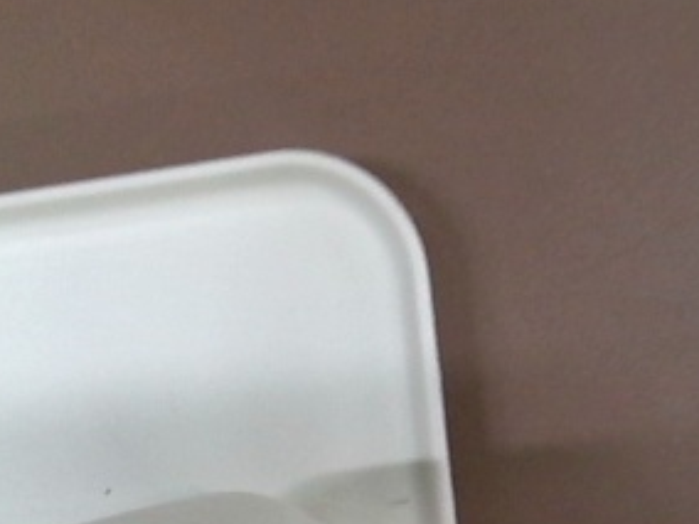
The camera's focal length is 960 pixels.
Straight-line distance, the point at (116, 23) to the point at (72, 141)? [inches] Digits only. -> 1.3
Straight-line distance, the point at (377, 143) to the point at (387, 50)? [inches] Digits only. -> 0.9
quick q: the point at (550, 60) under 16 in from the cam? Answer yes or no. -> Yes
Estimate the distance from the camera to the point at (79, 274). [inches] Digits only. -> 9.7
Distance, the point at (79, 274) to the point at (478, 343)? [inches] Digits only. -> 4.0
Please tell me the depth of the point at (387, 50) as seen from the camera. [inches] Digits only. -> 9.4
